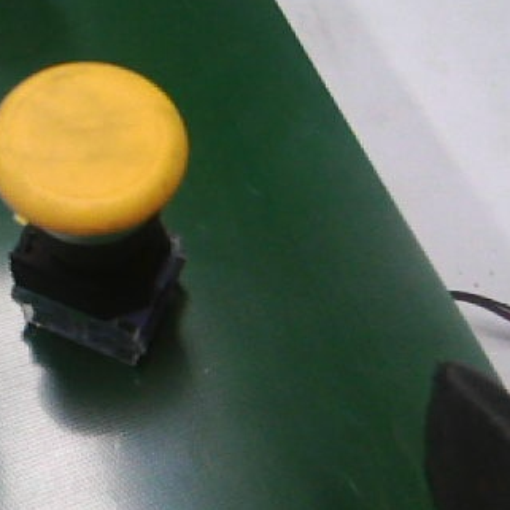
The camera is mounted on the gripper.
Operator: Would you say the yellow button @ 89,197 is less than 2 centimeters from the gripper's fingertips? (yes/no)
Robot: no
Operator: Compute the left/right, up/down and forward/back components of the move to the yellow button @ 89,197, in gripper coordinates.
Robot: left 1.6 centimeters; up 2.7 centimeters; forward 3.0 centimeters
